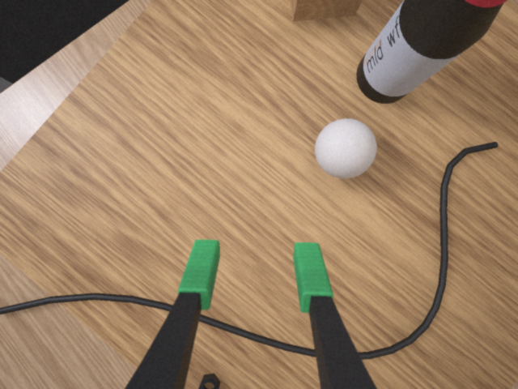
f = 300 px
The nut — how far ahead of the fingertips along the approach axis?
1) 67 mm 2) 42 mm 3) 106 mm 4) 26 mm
2
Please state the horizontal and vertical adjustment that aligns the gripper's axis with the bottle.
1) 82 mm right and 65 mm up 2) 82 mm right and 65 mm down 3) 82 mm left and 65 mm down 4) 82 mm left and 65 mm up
1
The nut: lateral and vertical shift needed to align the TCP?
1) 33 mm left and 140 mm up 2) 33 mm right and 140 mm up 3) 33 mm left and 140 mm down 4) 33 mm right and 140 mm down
3
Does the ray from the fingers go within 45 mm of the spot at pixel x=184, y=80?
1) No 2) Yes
1
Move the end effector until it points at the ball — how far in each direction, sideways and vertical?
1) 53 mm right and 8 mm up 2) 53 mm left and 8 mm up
1
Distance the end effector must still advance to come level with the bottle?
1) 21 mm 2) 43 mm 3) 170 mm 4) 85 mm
4
